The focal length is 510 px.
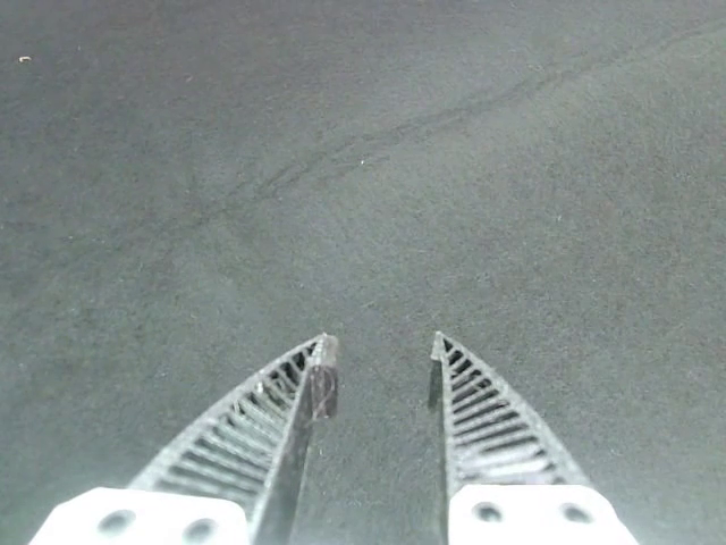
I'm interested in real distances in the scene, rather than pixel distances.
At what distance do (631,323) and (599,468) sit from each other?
66mm

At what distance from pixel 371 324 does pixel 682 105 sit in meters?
0.24

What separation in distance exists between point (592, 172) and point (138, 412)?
23.9 cm

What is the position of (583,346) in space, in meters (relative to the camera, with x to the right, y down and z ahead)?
(0.094, 0.034, 0.215)

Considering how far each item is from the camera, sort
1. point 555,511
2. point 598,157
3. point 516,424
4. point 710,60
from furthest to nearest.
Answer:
point 710,60 → point 598,157 → point 516,424 → point 555,511

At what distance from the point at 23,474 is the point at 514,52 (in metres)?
0.32

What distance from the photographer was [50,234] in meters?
0.22

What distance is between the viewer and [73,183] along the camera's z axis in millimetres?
236

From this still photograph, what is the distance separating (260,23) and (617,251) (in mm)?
235

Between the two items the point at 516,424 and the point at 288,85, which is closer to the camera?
the point at 516,424

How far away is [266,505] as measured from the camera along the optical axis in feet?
0.27

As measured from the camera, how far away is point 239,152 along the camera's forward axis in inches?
10.00

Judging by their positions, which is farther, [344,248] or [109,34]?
[109,34]

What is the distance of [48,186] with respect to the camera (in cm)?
23.4

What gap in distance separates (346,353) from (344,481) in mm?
47

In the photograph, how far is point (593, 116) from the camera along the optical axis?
291mm

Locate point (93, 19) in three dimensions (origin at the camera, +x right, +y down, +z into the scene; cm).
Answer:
(-15.3, -14.2, 29.9)

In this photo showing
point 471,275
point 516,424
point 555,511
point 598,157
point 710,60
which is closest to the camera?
point 555,511

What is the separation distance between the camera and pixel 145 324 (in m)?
0.20

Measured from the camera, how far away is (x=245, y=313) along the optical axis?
210mm

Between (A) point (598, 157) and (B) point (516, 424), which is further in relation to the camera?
(A) point (598, 157)

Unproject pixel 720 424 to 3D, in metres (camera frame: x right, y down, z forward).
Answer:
(0.142, 0.062, 0.201)

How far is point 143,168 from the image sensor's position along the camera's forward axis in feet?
0.80
